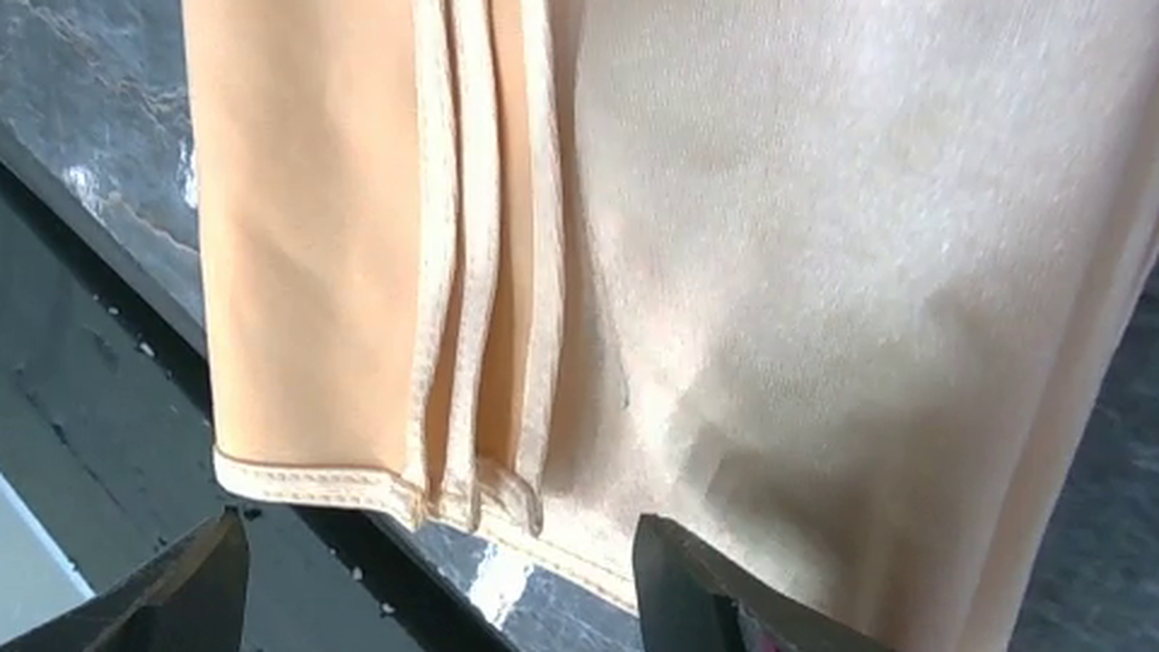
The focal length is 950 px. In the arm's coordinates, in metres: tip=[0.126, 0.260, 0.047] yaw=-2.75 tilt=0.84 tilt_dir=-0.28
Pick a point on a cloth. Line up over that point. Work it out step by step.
Cloth: at (715, 177)
Where the gripper would land: (564, 468)
Gap right in the picture: about 0.023 m
Gap up in the picture: about 0.054 m
Picture right, in the arm's axes = (cos(yaw), sin(yaw)) = (cos(-2.75), sin(-2.75)) = (-0.924, -0.382)
Picture up, in the arm's axes = (-sin(yaw), cos(yaw)) = (0.382, -0.924)
Move = gap right * picture right + gap up * picture up = 0.023 * (-0.924, -0.382) + 0.054 * (0.382, -0.924) = (-0.001, -0.059) m
Goal = tip + move = (0.126, 0.260) + (-0.001, -0.059) = (0.125, 0.201) m
Length of the move = sqrt((-0.001)^2 + (-0.059)^2) = 0.059 m
Lined up before moving (within 0.02 m)? 0.059 >= 0.02, so no
